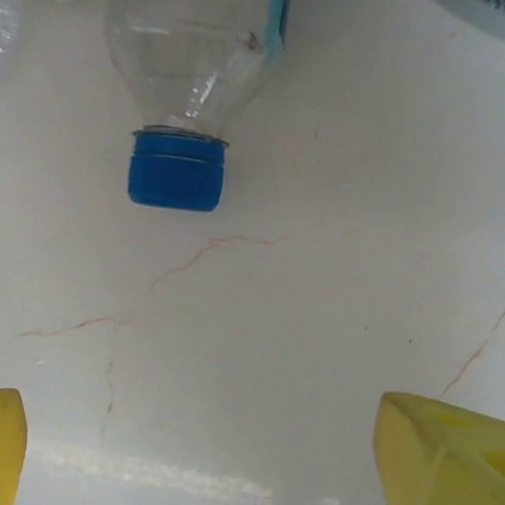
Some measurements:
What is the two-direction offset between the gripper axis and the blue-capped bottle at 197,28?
0.1 centimeters to the left, then 5.6 centimeters up.
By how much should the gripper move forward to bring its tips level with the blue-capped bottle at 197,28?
8.9 centimeters.
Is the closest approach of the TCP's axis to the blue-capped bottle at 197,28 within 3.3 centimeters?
No.
